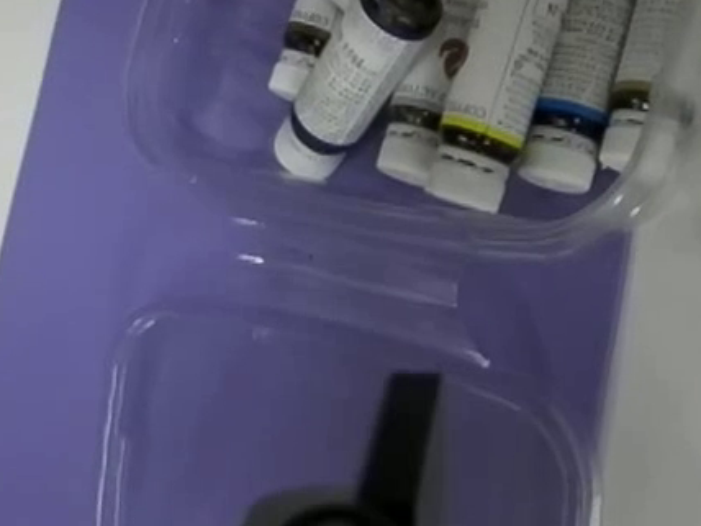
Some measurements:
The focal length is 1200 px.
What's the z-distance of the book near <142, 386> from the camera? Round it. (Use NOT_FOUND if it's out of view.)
NOT_FOUND
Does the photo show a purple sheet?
Yes.
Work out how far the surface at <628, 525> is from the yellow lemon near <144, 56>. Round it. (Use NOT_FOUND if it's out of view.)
NOT_FOUND
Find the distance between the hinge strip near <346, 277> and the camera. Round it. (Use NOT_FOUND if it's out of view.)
16in.
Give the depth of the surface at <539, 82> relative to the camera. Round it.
13in.
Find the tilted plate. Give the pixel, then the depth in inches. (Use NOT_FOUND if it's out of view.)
NOT_FOUND
